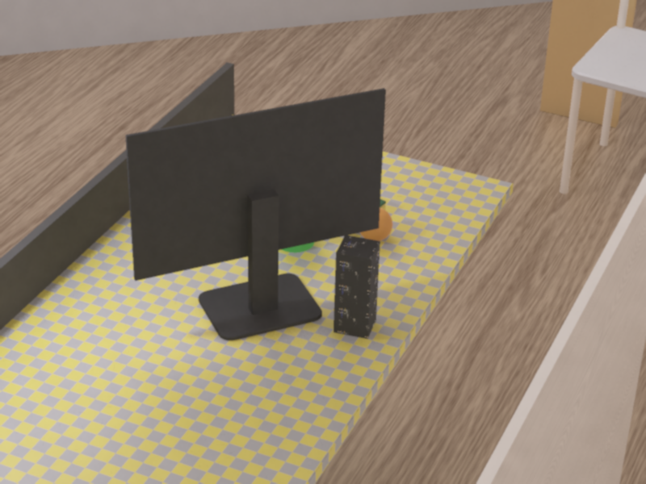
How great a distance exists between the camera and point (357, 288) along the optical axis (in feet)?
9.435

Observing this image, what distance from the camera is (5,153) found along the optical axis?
5173 mm

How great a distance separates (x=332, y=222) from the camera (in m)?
2.967

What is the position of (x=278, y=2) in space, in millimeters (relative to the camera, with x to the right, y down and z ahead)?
(-181, -968, 5991)

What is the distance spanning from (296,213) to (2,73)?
305.3 centimetres

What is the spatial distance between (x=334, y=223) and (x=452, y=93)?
2741 mm

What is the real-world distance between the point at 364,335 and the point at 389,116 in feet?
8.563

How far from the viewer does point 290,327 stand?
2.960m

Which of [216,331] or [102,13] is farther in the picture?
[102,13]

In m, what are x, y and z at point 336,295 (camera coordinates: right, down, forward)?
(0.026, 0.105, 2.900)

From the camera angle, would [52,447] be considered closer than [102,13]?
Yes

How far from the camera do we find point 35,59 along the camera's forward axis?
577.8 cm

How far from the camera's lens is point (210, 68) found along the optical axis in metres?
5.742

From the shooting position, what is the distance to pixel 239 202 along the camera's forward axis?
2.850 m

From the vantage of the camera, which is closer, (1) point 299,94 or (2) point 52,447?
(2) point 52,447

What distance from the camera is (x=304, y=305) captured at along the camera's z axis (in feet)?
9.871

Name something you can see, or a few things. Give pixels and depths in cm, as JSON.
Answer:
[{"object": "box", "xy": [356, 286], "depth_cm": 287.4}]

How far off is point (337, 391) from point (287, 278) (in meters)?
0.367
